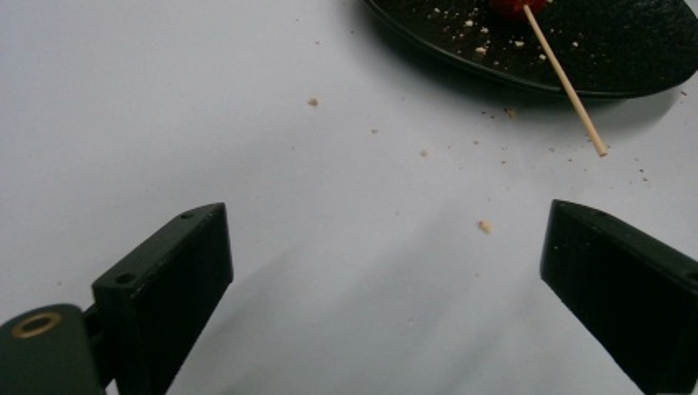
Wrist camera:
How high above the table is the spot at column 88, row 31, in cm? 0.0 centimeters.
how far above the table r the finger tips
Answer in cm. 1.9 centimeters.
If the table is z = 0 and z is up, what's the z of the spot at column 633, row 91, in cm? 2.3 centimeters.
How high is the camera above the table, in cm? 11.6 centimeters.
